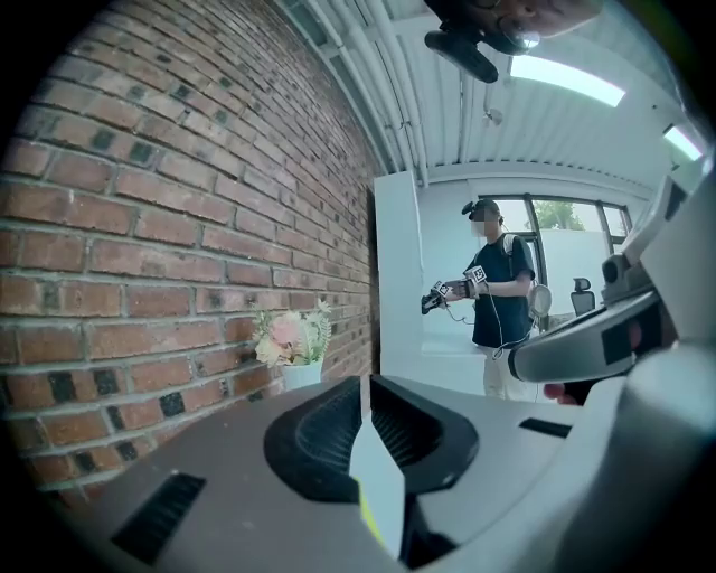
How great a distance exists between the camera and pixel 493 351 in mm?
754

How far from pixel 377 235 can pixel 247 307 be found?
33.48 inches

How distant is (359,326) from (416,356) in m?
0.374

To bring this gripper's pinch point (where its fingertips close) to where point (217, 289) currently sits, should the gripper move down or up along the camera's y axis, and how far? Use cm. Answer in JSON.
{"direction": "up", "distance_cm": 5.4}

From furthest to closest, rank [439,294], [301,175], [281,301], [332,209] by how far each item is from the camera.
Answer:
[439,294] > [332,209] > [301,175] > [281,301]

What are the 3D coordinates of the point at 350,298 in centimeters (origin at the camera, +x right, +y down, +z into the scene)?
(-4.0, 4.0, 78.8)

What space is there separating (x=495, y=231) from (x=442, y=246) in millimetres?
1201

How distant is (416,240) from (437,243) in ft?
4.253

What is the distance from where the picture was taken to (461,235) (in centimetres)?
188.5

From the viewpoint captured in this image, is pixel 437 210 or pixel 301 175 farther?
pixel 437 210

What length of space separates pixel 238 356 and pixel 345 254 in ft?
1.903

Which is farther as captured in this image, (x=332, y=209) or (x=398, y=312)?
(x=398, y=312)

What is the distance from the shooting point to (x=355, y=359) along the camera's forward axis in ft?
2.645

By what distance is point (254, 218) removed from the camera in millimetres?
343

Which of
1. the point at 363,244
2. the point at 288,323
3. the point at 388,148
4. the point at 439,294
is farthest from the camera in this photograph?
the point at 388,148

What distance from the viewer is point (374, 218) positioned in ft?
3.906

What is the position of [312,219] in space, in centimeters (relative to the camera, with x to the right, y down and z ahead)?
(-16.1, -24.1, 54.6)

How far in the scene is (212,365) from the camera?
24.1cm

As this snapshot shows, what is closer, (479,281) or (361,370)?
(479,281)

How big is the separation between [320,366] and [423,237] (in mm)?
2139

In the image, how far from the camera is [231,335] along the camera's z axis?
0.287 metres

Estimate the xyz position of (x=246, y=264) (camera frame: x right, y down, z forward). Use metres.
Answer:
(-0.247, -0.055, 0.329)

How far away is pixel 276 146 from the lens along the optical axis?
378mm

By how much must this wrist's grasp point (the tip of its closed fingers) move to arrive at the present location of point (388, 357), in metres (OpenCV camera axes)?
(0.167, 0.350, 0.844)

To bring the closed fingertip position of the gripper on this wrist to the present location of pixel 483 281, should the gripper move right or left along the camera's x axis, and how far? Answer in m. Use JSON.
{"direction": "right", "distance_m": 0.603}

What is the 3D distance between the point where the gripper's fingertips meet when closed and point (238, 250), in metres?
0.359

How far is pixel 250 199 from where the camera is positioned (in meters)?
0.326
